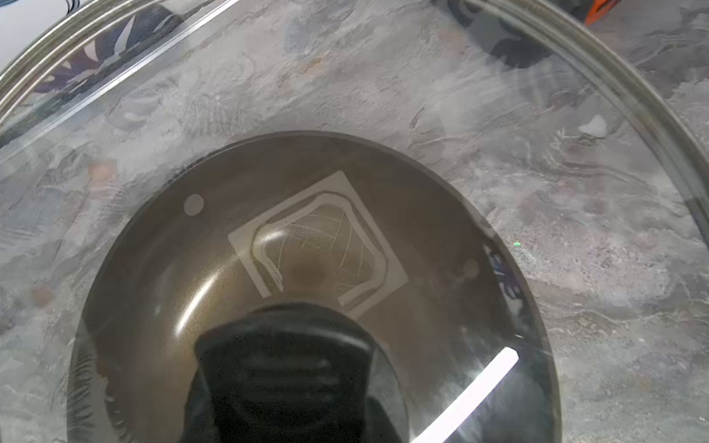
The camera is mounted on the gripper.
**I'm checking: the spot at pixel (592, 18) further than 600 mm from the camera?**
No

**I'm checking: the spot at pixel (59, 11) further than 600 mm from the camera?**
No

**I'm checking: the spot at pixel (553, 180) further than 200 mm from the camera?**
Yes

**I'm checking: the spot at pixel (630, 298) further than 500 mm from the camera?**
No

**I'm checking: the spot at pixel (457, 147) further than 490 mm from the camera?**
No

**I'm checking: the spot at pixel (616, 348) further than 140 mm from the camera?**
Yes

